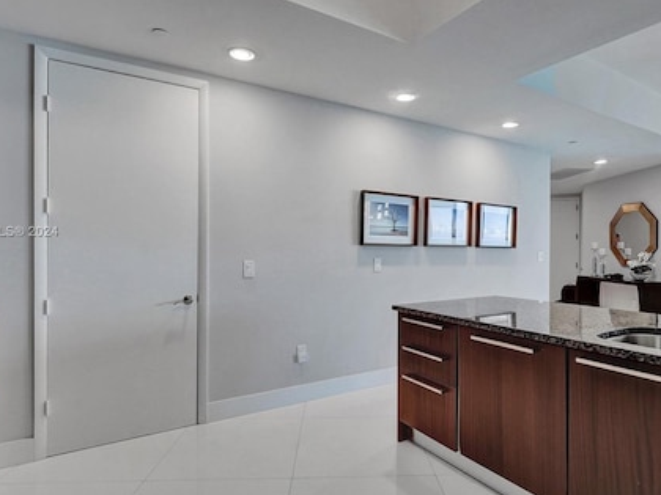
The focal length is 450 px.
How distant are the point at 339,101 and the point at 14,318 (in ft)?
8.60

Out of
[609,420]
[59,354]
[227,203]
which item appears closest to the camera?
[609,420]

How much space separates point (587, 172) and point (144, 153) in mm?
6287

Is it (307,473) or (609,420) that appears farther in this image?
(307,473)

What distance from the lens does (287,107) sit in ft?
11.4

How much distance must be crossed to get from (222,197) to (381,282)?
1588mm

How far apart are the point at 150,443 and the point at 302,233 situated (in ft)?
5.71

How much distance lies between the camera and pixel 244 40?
2.57 metres

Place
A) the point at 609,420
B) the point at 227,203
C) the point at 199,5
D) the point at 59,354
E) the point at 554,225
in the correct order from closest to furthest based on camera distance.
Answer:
1. the point at 609,420
2. the point at 199,5
3. the point at 59,354
4. the point at 227,203
5. the point at 554,225

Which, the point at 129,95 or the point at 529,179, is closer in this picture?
the point at 129,95

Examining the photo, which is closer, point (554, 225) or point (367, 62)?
point (367, 62)

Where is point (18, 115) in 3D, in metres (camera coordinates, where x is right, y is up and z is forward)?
(-1.74, 0.75, 2.63)

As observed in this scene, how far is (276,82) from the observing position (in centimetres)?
325

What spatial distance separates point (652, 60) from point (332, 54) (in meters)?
2.83

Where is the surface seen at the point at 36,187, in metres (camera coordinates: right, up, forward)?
(-1.65, 0.34, 2.67)

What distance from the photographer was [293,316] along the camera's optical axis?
11.7 feet

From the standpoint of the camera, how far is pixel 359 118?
151 inches

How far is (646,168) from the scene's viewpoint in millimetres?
6204

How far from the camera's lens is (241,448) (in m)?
2.84

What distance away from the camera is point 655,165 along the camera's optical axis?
19.7 feet

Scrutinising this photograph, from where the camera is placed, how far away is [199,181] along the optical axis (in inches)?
124

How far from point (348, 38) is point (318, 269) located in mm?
1813

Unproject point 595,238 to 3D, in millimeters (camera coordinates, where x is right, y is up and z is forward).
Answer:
(4361, 159, 7108)
